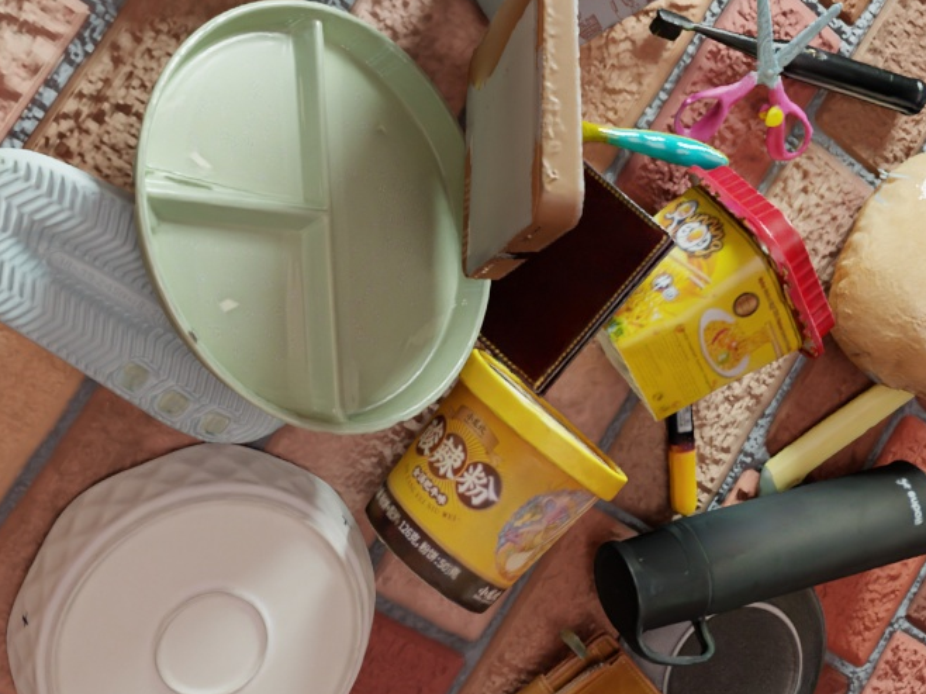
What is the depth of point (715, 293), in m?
0.73
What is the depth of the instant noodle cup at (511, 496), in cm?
75.1
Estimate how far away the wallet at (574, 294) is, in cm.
75.4
